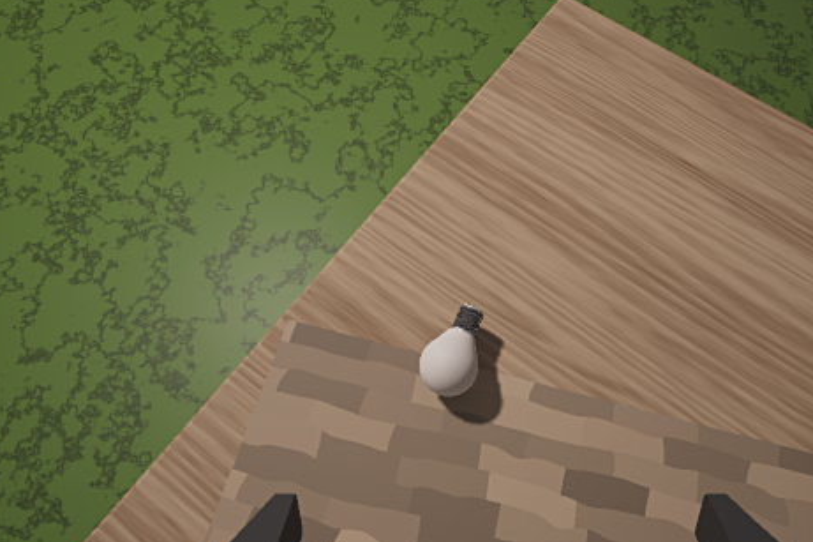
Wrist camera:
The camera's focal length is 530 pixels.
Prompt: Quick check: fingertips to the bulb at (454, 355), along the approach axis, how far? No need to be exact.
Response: 82 millimetres

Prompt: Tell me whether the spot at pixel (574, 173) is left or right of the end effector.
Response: right

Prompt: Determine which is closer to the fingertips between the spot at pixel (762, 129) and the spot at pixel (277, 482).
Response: the spot at pixel (277, 482)

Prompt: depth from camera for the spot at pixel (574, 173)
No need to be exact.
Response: 283 millimetres

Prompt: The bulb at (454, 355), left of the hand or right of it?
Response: left

